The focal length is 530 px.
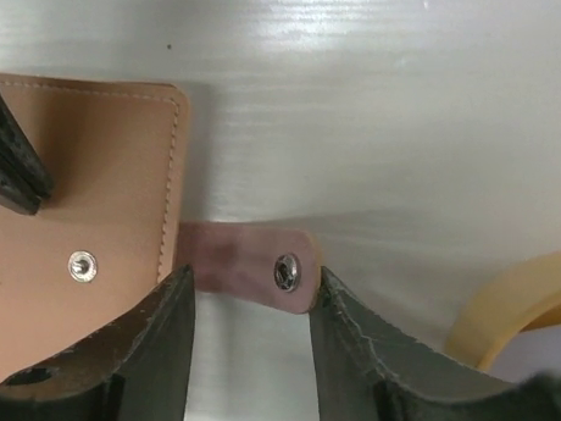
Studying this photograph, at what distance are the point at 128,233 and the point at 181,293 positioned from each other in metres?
0.034

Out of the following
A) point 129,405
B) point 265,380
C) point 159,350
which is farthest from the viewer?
point 265,380

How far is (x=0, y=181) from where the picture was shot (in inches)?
4.74

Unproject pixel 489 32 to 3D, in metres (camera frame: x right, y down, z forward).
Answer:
(0.056, -0.047, 0.143)

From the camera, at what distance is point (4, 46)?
165mm

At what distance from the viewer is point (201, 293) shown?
162mm

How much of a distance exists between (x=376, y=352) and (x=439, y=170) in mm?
77

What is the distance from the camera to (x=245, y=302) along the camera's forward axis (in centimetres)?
16.0

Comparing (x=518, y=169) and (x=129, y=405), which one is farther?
(x=518, y=169)

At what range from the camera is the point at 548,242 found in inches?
5.71

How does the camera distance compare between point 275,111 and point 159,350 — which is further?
point 275,111

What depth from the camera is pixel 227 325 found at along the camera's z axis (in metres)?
0.161

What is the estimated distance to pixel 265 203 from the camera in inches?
6.16

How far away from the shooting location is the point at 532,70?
0.468ft

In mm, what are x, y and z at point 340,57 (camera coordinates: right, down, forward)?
(17, -43, 150)

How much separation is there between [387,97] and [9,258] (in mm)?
119

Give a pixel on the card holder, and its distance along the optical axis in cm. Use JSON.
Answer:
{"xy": [107, 203], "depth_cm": 14.4}
